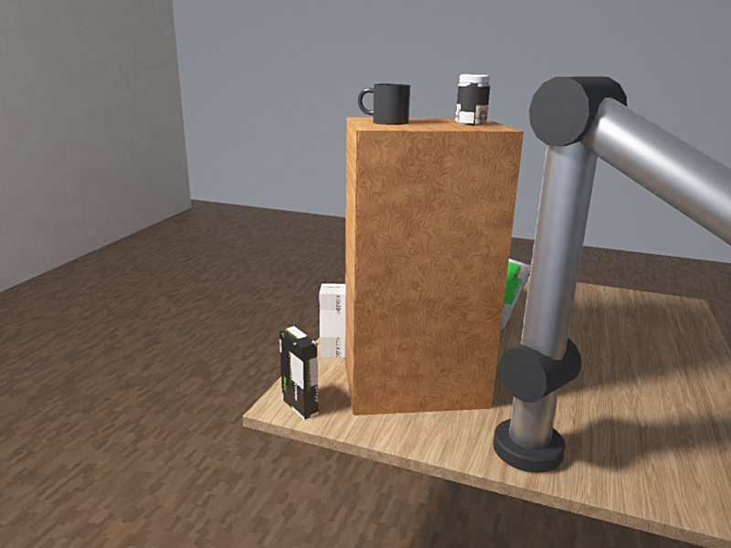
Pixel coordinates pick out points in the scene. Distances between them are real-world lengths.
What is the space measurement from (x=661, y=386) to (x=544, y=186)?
2.460 feet

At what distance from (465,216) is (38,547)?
1.99m

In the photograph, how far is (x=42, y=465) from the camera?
2.44 metres

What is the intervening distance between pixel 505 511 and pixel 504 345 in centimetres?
100.5

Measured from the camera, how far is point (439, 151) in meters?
1.07

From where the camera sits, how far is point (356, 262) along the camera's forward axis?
113.7 cm

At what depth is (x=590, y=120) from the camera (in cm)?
85.9

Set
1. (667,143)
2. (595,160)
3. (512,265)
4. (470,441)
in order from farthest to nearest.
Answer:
(512,265) > (470,441) > (595,160) > (667,143)

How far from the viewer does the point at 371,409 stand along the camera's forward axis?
1.27 meters

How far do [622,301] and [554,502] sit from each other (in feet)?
3.41

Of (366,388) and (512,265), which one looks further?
(512,265)

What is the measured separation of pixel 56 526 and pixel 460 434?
69.20 inches

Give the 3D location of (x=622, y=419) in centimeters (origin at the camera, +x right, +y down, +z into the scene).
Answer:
(57.7, 32.7, 127.2)

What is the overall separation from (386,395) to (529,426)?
12.39 inches

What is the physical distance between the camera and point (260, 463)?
2482 millimetres

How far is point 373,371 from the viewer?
48.48 inches

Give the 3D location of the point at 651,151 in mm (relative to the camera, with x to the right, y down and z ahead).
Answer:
(407, -175, 808)

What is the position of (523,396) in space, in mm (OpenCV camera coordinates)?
(297, 231, 1067)

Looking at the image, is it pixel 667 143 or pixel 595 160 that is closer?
pixel 667 143

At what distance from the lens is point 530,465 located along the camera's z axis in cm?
109.4

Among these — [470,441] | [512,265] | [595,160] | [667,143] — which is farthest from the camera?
[512,265]

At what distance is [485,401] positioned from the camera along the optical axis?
1292 mm

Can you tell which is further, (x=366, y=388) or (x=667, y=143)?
(x=366, y=388)
